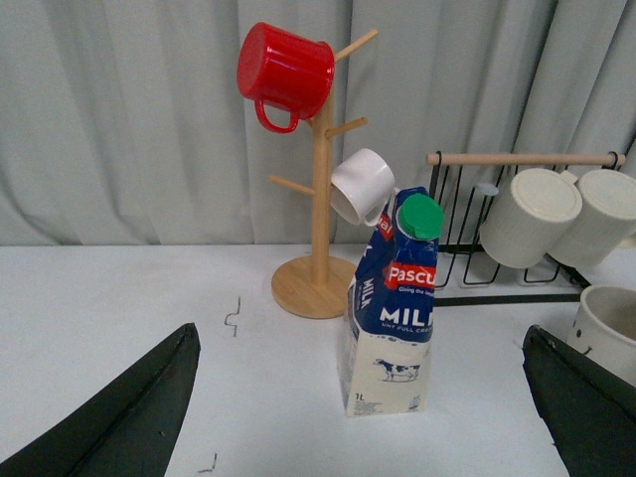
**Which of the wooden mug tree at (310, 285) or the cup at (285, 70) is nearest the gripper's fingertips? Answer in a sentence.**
Relative to the fingertips, the closer of the wooden mug tree at (310, 285) and the cup at (285, 70) is the cup.

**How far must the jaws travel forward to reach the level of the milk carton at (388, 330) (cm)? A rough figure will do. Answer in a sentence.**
Depth-wise, along the approach, the milk carton at (388, 330) lies in front of the fingers by 15 cm.

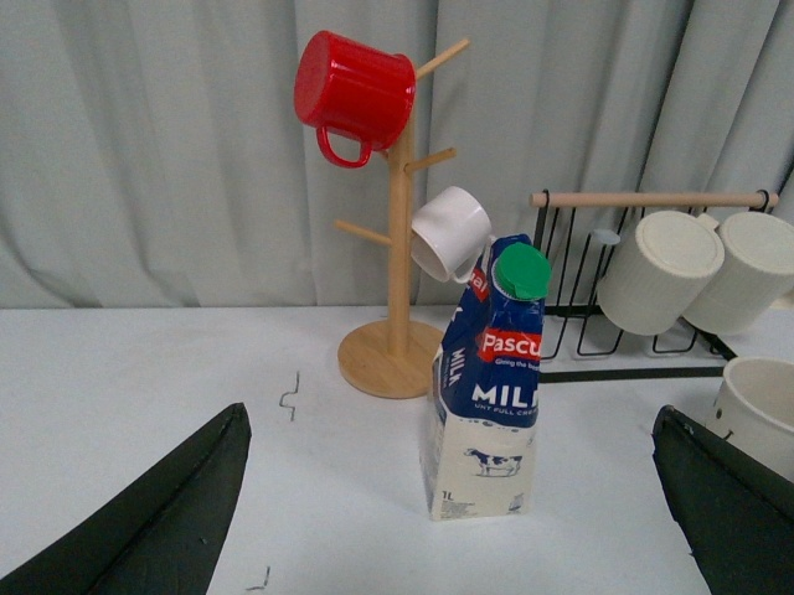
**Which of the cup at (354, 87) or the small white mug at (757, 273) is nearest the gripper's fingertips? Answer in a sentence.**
Relative to the fingertips, the closer of the cup at (354, 87) and the small white mug at (757, 273) is the cup.

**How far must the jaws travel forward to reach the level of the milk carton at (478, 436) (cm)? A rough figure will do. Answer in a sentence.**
Depth-wise, along the approach, the milk carton at (478, 436) lies in front of the fingers by 15 cm.

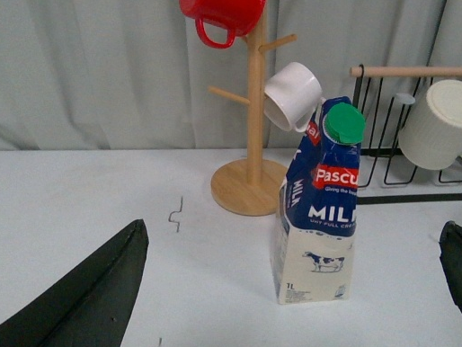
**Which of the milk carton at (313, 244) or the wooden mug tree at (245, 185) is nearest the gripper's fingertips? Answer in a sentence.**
Relative to the fingertips, the closer of the milk carton at (313, 244) and the wooden mug tree at (245, 185) is the milk carton.

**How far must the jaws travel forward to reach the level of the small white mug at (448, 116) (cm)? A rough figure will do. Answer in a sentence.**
Depth-wise, along the approach, the small white mug at (448, 116) lies in front of the fingers by 30 cm.

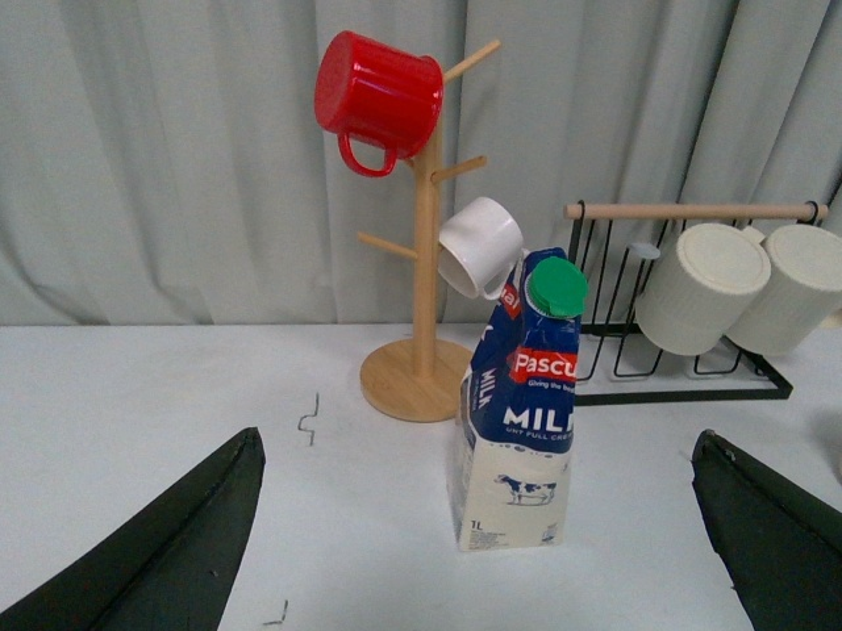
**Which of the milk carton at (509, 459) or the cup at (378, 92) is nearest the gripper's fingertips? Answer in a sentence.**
Relative to the fingertips, the closer of the milk carton at (509, 459) and the cup at (378, 92) is the milk carton.

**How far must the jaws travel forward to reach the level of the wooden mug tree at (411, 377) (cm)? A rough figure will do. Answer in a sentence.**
Depth-wise, along the approach, the wooden mug tree at (411, 377) lies in front of the fingers by 35 cm.

